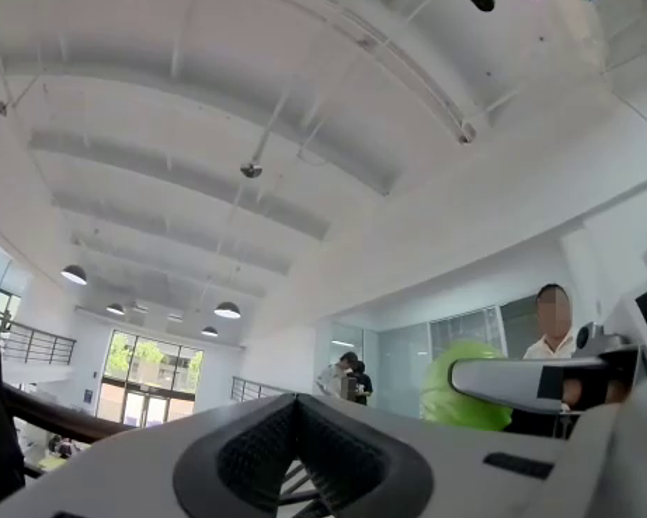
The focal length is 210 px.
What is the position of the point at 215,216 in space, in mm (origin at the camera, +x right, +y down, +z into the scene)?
(-1948, -824, 3606)

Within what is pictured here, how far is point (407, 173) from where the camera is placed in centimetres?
277.8

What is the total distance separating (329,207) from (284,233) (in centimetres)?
104.6

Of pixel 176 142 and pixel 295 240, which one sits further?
pixel 295 240

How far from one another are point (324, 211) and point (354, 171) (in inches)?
42.05

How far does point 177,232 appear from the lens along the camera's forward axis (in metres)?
3.84

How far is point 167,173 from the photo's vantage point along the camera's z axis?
2720 mm

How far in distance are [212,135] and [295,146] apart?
1.12 metres

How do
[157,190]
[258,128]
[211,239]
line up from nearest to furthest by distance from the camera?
[258,128], [157,190], [211,239]

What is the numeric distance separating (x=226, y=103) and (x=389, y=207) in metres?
2.34

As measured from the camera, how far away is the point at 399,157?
261.0 cm

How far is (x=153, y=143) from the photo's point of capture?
2323 mm

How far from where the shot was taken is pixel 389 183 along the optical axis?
2.98 meters

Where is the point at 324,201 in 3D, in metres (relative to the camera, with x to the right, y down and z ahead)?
(0.030, -0.928, 3.435)

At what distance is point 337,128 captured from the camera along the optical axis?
7.685ft

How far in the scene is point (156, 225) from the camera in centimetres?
363.1

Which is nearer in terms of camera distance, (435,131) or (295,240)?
(435,131)
